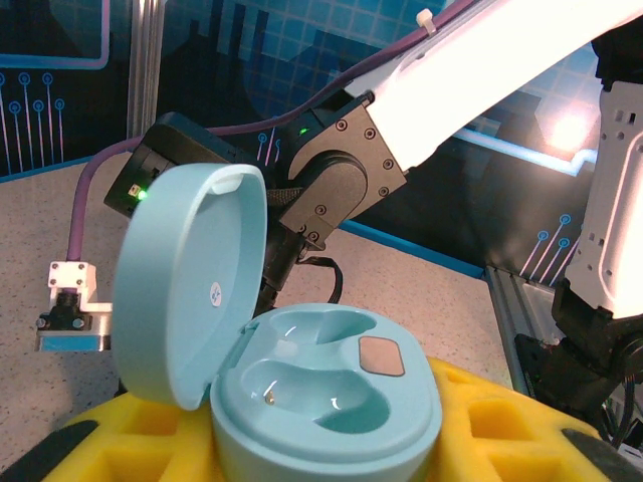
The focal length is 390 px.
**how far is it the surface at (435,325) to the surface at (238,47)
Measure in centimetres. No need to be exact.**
Best guess: 57 cm.

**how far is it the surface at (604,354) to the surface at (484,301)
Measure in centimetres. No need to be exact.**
Best guess: 23 cm.

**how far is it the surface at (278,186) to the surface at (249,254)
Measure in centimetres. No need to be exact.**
Best guess: 13 cm.

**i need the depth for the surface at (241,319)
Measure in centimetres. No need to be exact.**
Maybe 10 cm.

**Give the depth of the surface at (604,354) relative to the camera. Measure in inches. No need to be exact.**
Approximately 14 in.

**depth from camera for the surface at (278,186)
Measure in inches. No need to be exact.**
About 9 in.

